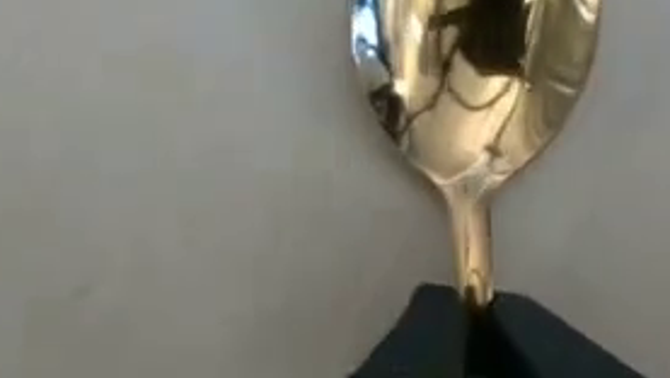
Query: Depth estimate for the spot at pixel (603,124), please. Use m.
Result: about 0.104 m
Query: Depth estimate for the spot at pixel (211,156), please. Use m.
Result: about 0.106 m
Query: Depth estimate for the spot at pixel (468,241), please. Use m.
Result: about 0.101 m
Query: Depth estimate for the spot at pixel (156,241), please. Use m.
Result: about 0.106 m
